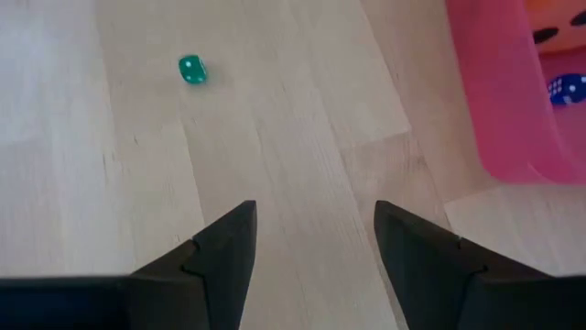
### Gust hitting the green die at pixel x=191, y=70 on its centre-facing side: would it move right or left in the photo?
Left.

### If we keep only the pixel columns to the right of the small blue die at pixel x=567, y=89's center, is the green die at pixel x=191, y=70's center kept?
No.

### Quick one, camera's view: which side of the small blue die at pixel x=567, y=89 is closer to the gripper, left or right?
Left.

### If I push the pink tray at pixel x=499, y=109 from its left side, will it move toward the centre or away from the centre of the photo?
Away from the centre.

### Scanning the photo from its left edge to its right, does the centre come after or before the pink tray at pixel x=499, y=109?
Before.

